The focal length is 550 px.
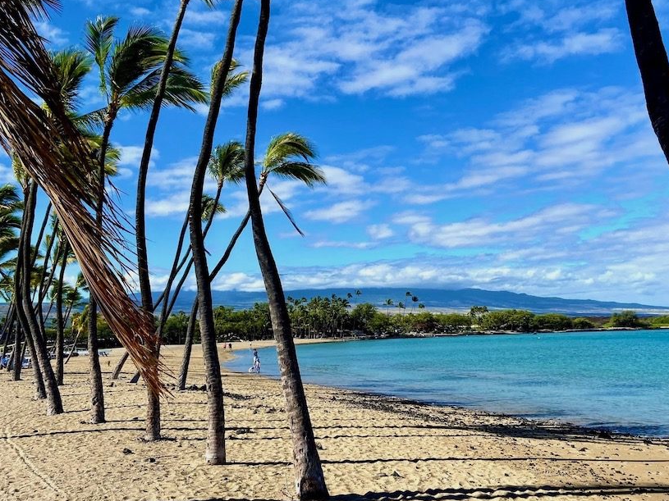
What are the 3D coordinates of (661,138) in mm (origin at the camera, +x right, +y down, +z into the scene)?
(2265, -780, 3691)

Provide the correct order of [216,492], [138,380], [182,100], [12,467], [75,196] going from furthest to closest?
[138,380] → [182,100] → [12,467] → [216,492] → [75,196]

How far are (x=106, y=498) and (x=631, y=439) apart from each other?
1277 cm

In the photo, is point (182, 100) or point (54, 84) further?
point (182, 100)

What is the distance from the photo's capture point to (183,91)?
37.1 feet

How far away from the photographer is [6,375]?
30.6m

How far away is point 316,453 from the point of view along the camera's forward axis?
6762 millimetres

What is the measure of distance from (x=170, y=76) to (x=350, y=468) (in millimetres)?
8164

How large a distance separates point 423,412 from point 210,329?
39.3 ft

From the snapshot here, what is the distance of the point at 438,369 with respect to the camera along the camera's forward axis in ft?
140

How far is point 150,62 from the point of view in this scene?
36.0 ft

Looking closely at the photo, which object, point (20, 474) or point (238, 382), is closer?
point (20, 474)

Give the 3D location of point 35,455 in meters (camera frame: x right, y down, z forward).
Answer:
(-4.98, 3.43, 9.60)

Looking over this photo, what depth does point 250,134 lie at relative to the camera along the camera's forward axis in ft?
23.5

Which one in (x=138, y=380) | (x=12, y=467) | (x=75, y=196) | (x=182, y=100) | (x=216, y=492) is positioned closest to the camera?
(x=75, y=196)

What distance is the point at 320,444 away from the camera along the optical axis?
10.7 meters

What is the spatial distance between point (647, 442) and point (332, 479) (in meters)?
9.68

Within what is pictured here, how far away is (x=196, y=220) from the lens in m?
8.27

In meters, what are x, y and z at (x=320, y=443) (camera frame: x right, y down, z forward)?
(-0.26, 3.75, 10.84)

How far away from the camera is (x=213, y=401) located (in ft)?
27.3

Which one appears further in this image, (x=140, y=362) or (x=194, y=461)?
(x=194, y=461)

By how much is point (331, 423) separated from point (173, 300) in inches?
390

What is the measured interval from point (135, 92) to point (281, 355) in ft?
23.0
